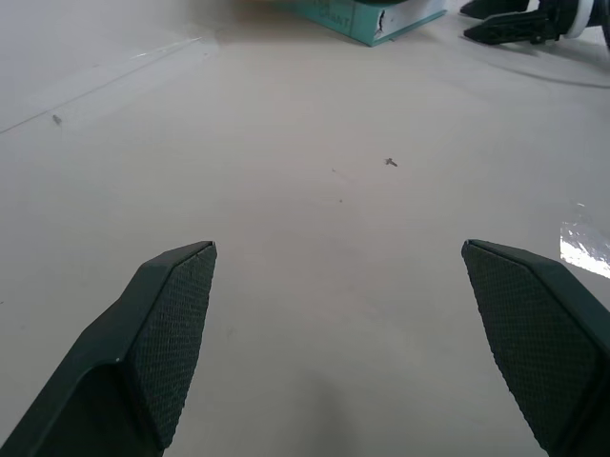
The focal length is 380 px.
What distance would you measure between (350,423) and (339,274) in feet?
0.193

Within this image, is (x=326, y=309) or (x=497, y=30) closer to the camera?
(x=326, y=309)

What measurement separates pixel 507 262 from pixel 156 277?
0.074m

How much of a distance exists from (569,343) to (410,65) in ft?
0.961

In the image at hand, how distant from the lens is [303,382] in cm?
12.6

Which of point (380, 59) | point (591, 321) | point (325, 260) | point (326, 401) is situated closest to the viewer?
point (591, 321)

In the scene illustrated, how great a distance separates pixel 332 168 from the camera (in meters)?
0.208

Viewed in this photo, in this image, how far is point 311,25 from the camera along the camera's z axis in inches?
13.52

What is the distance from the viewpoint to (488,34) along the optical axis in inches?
14.52

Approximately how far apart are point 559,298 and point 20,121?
0.258 metres

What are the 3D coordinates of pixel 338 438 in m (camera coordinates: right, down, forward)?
(0.011, 0.065, 0.116)

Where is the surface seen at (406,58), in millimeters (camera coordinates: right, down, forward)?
(86, -146, 316)

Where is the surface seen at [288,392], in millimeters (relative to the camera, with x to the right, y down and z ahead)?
(-5, 53, 122)

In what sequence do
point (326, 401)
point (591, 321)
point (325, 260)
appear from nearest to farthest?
point (591, 321) < point (326, 401) < point (325, 260)

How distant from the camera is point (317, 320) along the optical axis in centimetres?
14.3

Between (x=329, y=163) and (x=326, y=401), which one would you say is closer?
(x=326, y=401)

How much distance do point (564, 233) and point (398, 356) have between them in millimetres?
127

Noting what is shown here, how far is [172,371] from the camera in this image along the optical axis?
70mm

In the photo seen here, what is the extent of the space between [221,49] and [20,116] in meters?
0.146

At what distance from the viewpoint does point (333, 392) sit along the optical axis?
0.125m

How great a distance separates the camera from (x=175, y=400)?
7.2 cm

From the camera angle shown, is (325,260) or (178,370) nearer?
(178,370)

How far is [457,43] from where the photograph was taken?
0.353 m
